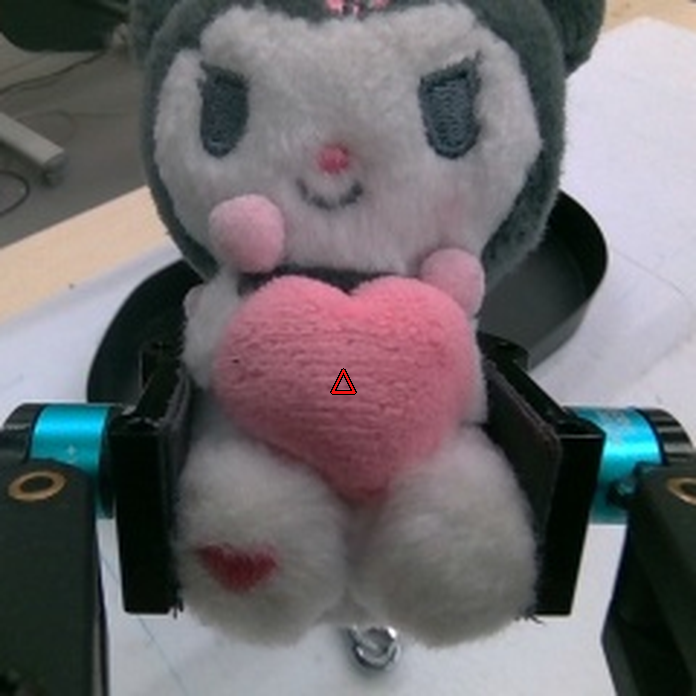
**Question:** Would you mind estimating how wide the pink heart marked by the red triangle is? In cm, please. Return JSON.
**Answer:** {"value_cm": 3.0}

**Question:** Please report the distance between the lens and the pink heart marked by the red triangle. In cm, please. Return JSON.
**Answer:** {"value_cm": 7.1}

